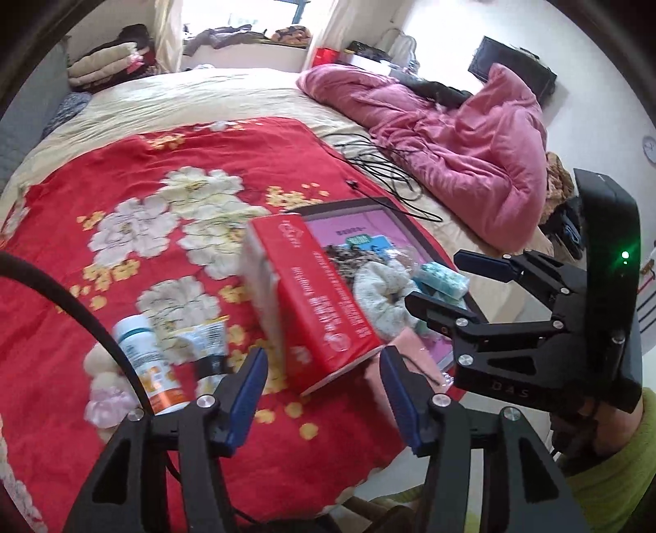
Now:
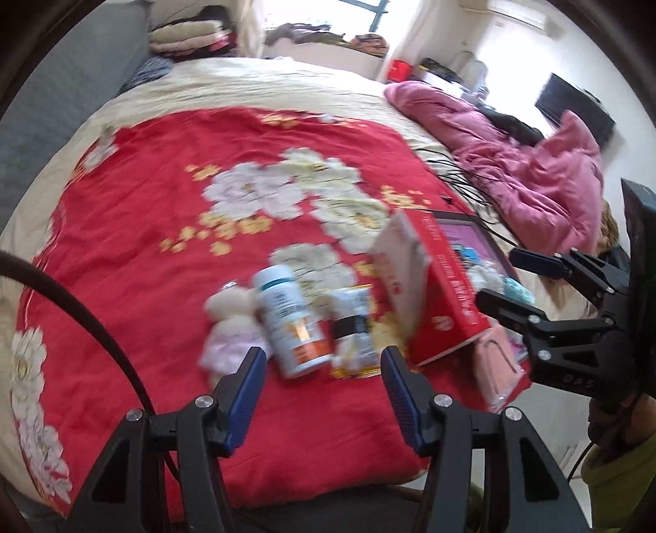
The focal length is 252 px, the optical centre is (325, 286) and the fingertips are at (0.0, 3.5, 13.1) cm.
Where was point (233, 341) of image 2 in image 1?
[102, 398]
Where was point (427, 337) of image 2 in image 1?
[294, 369]
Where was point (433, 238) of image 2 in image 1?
[293, 246]
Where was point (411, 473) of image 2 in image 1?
[314, 510]
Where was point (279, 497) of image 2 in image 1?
out of view
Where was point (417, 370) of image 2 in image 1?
[304, 401]
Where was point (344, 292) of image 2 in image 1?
[197, 331]
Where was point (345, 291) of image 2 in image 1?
[199, 329]
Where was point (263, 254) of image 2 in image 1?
[132, 301]
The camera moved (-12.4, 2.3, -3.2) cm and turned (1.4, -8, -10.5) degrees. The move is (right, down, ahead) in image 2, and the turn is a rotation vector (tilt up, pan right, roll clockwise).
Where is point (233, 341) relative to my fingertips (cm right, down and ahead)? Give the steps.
Same point in image 1: (102, 398)
Lens distortion: too large to triangulate
Depth: about 20.4 cm
Right of the camera: about -8.0 cm
Down from the camera: about 4.7 cm
Offset = (right, down, depth) - fingertips = (-8.0, 4.7, 20.4) - (0.0, 3.5, 13.1) = (-8.0, 1.2, 7.3) cm
If I closed now, would that point be between the fingertips? no
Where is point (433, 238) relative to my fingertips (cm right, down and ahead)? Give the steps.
Same point in image 1: (293, 246)
Lens distortion: too large to triangulate
Depth: about 28.3 cm
Right of the camera: about 13.1 cm
Down from the camera: about -5.8 cm
Offset = (right, down, depth) - fingertips = (13.1, -5.8, 28.3) - (0.0, 3.5, 13.1) = (13.1, -9.3, 15.2) cm
If I closed now, would that point be between the fingertips? no
